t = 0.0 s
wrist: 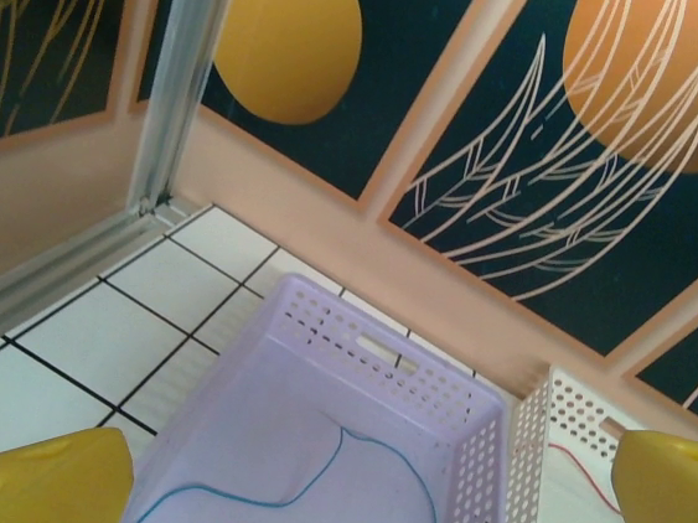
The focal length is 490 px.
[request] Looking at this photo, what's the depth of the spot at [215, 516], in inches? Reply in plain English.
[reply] Along the camera's viewing axis, the spot at [215, 516] is 14.0 in out.
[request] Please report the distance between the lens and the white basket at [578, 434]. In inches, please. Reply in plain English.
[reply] The white basket at [578, 434] has a depth from the camera of 22.8 in.
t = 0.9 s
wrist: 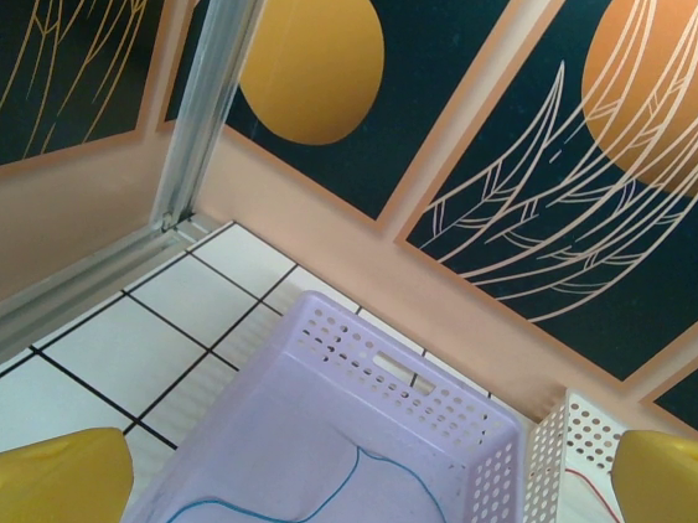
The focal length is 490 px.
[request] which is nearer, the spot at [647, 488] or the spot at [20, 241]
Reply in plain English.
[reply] Looking at the spot at [647, 488] and the spot at [20, 241], the camera sits closer to the spot at [647, 488].
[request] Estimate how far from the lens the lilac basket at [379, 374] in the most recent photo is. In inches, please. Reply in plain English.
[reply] From the lens, the lilac basket at [379, 374] in the most recent photo is about 19.4 in away.
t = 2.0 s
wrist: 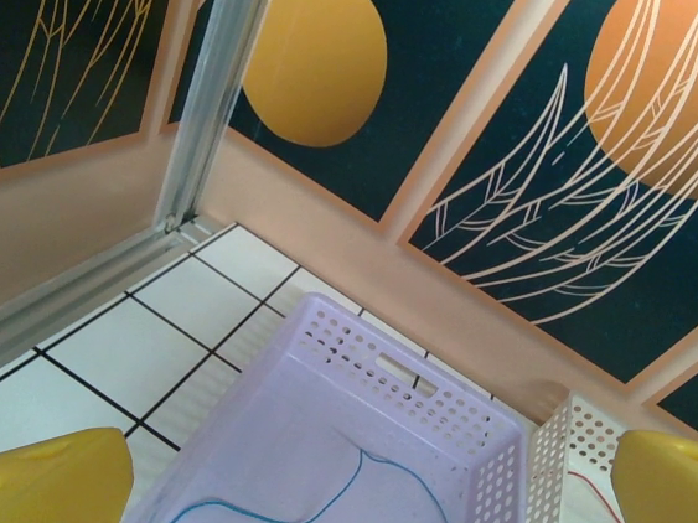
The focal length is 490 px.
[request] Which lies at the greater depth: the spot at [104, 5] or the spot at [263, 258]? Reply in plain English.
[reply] Out of the spot at [104, 5] and the spot at [263, 258], the one further from the camera is the spot at [263, 258].
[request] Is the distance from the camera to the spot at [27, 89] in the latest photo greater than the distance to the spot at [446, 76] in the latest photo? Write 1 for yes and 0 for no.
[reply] 0
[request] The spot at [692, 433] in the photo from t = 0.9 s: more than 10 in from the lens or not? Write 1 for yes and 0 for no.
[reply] 1
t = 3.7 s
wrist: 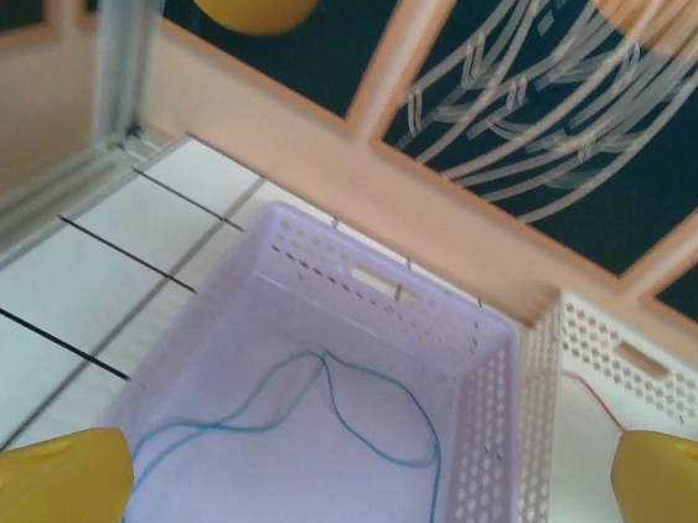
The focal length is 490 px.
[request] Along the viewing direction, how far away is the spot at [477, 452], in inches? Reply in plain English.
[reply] The picture puts the spot at [477, 452] at a depth of 15.2 in.
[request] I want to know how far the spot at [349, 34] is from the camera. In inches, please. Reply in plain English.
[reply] The depth of the spot at [349, 34] is 18.5 in.
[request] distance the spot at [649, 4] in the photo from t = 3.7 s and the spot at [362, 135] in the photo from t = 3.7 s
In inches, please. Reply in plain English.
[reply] Straight-line distance, the spot at [649, 4] in the photo from t = 3.7 s to the spot at [362, 135] in the photo from t = 3.7 s: 10.8 in.
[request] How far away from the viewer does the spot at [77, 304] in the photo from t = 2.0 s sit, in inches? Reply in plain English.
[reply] From the lens, the spot at [77, 304] in the photo from t = 2.0 s is about 18.2 in away.
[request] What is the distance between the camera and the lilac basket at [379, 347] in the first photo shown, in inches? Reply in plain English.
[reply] The estimated depth of the lilac basket at [379, 347] in the first photo shown from the camera is 19.4 in.
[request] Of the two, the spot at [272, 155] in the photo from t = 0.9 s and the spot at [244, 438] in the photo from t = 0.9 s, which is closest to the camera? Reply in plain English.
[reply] Between the spot at [244, 438] in the photo from t = 0.9 s and the spot at [272, 155] in the photo from t = 0.9 s, the nearer to the camera turns out to be the spot at [244, 438] in the photo from t = 0.9 s.
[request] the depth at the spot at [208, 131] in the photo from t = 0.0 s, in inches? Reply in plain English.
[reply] Relative to the camera, the spot at [208, 131] in the photo from t = 0.0 s sits at a depth of 23.4 in.
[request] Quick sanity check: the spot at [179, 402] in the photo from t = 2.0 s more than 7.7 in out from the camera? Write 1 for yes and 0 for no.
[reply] 1
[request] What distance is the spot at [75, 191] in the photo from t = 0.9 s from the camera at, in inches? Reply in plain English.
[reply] The depth of the spot at [75, 191] in the photo from t = 0.9 s is 18.7 in.
